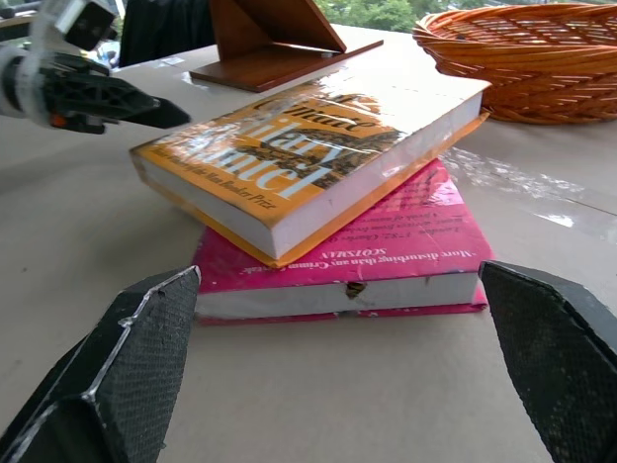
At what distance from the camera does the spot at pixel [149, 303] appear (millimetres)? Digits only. 73
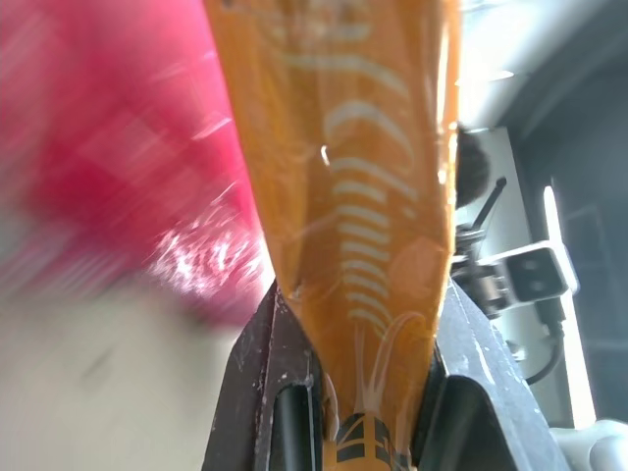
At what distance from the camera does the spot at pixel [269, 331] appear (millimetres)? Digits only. 66
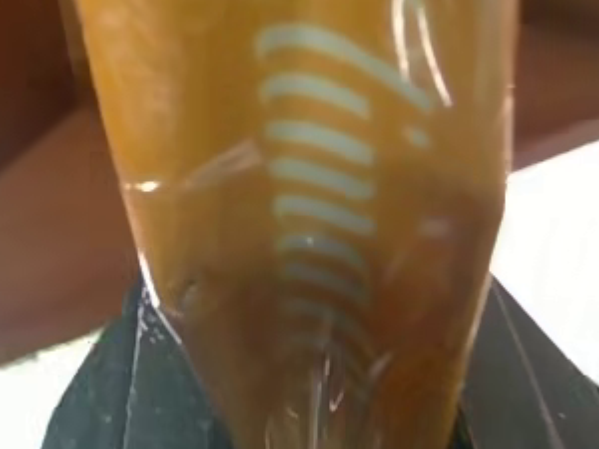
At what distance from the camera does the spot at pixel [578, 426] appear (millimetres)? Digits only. 69
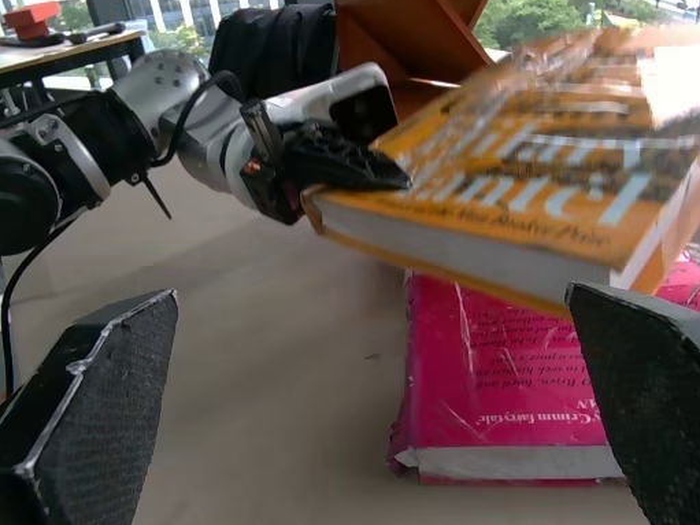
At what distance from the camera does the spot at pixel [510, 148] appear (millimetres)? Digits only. 258
